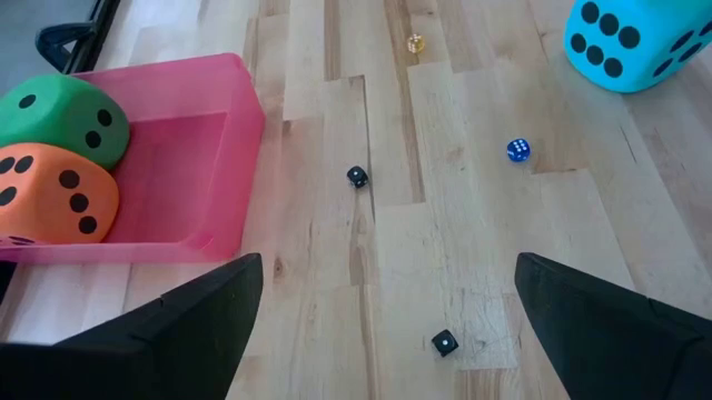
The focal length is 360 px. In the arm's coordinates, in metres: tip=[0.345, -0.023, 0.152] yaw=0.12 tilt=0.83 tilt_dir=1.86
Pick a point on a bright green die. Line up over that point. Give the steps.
Bright green die: at (58, 112)
Spot straight below the gripper: (419, 334)
Gap right in the image ~ -0.303 m
Gap up in the image ~ 0.187 m
Image right, in the arm's axes = (cos(yaw), sin(yaw)) = (cos(0.12), sin(0.12)) = (0.993, 0.120)
Image up, in the arm's axes = (-sin(yaw), cos(yaw)) = (-0.120, 0.993)
Move = gap right * image right + gap up * image up = -0.303 * (0.993, 0.120) + 0.187 * (-0.120, 0.993) = (-0.323, 0.149) m
New position = tip + move = (0.345, -0.023) + (-0.323, 0.149) = (0.022, 0.126) m
Length of the move = sqrt((-0.323)**2 + 0.149**2) = 0.356 m
Lined up already (within 0.02 m)? 0.356 >= 0.02, so no
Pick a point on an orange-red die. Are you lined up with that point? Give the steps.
Orange-red die: at (58, 189)
Spot straight below the gripper: (419, 334)
Gap right in the image ~ -0.286 m
Gap up in the image ~ 0.113 m
Image right, in the arm's axes = (cos(yaw), sin(yaw)) = (cos(0.12), sin(0.12)) = (0.993, 0.120)
Image up, in the arm's axes = (-sin(yaw), cos(yaw)) = (-0.120, 0.993)
Move = gap right * image right + gap up * image up = -0.286 * (0.993, 0.120) + 0.113 * (-0.120, 0.993) = (-0.298, 0.078) m
New position = tip + move = (0.345, -0.023) + (-0.298, 0.078) = (0.047, 0.055) m
Length of the move = sqrt((-0.298)**2 + 0.078**2) = 0.308 m
Lined up (within 0.02 m)? 0.308 >= 0.02, so no
